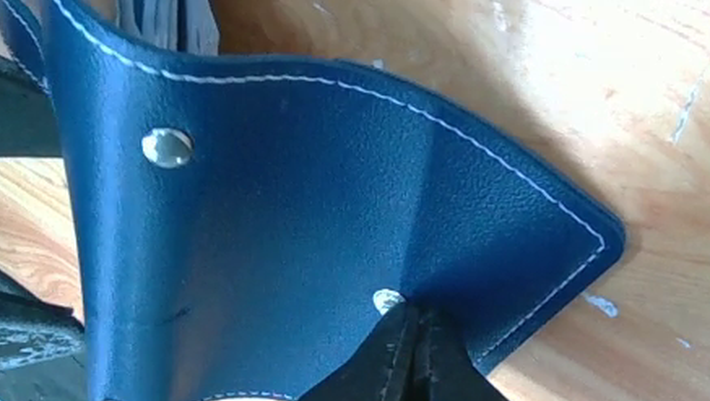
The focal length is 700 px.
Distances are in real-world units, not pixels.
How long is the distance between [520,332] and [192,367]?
0.235 feet

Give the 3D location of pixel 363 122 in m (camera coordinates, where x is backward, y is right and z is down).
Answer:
(-0.121, 0.002, -0.013)

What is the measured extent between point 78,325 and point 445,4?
10.6 centimetres

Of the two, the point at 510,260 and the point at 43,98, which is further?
the point at 43,98

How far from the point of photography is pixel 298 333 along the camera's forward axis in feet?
0.511

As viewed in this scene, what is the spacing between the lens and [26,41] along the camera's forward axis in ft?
0.592

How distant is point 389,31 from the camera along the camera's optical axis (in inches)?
5.05

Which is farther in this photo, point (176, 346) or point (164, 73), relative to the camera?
point (176, 346)

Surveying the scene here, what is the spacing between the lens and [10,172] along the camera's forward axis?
27.2cm

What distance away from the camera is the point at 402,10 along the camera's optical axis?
0.408 feet

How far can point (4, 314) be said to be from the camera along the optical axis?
151 millimetres

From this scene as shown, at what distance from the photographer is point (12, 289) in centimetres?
33.3

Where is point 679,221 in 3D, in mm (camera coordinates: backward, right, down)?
(-105, 52, 3)

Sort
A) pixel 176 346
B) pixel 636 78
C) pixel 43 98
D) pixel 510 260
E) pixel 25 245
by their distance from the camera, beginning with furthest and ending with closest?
1. pixel 25 245
2. pixel 43 98
3. pixel 176 346
4. pixel 510 260
5. pixel 636 78

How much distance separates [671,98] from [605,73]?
1.1cm

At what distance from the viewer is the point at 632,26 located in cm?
9.8

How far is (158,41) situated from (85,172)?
0.031 meters

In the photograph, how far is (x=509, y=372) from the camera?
146 millimetres

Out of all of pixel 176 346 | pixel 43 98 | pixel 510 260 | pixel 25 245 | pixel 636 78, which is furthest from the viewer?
pixel 25 245

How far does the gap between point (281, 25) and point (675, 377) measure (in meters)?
0.102

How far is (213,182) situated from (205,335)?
0.041m

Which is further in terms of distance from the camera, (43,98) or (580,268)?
(43,98)

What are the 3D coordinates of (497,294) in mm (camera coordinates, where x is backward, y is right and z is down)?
(-127, 27, 18)
